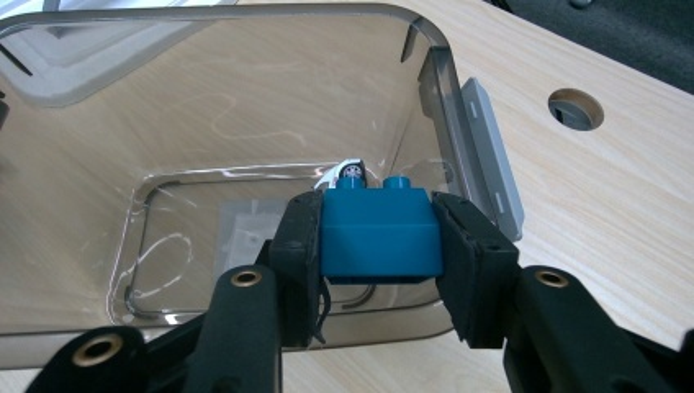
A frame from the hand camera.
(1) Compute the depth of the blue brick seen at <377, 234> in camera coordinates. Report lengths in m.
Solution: About 0.092 m
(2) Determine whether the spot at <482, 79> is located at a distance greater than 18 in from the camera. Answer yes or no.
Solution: No
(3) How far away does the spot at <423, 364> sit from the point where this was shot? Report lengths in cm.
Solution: About 22.7 cm
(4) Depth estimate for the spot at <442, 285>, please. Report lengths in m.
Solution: About 0.091 m
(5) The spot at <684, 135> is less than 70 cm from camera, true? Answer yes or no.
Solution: Yes
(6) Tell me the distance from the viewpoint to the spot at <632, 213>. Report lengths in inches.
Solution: About 10.9 in
